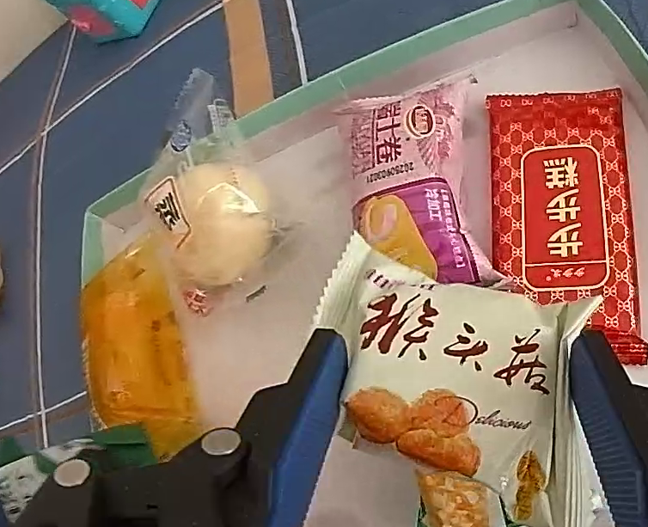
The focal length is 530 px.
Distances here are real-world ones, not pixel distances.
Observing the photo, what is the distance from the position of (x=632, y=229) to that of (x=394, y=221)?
89 millimetres

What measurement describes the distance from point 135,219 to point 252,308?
100 mm

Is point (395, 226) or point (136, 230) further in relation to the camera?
point (136, 230)

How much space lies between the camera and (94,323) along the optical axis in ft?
0.766

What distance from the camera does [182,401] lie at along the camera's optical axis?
0.236 m

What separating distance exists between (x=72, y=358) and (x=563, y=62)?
0.325 meters

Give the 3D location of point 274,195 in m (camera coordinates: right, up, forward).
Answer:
(-0.025, 0.033, 0.262)

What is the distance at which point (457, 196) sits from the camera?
0.186 meters

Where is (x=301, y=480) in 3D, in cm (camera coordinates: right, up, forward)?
(-0.5, -3.7, 8.6)

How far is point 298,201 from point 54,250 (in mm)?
206

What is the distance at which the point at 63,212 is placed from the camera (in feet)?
1.155

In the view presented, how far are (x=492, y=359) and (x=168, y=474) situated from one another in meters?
0.073

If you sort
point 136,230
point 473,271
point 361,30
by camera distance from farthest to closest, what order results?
point 136,230
point 361,30
point 473,271

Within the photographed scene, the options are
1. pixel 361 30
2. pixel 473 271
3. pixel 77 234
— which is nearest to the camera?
pixel 473 271

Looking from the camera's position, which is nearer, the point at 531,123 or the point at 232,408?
the point at 531,123

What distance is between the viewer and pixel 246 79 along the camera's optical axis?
30.3 cm

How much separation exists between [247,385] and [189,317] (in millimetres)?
50

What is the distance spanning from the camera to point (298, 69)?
28.7 cm

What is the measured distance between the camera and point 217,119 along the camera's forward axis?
0.231m

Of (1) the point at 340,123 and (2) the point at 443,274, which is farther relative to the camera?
(1) the point at 340,123

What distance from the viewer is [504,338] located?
0.373ft

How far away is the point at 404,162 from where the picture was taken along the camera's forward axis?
0.626 feet

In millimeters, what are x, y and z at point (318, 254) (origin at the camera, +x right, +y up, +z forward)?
(-3, 4, 241)
